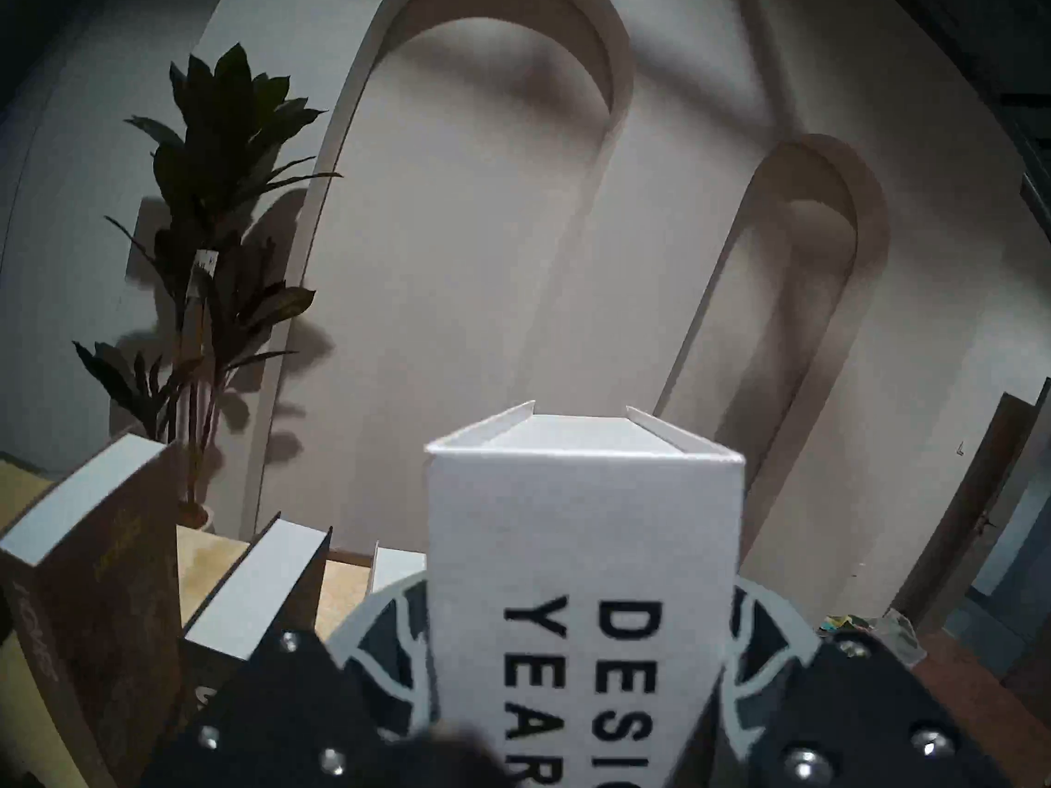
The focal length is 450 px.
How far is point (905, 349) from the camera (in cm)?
194.2
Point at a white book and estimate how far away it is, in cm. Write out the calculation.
Position in the image: (583, 556)
Edges: (430, 648), (724, 648)
Size in pixels = 724 - 430 = 294 px
Actual size ~ 5.4 cm
Depth = focal length * actual size / size in pixels = 450 * 5.4 / 294 = 8.3 cm
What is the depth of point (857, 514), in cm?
223.0
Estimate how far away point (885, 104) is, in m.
1.50
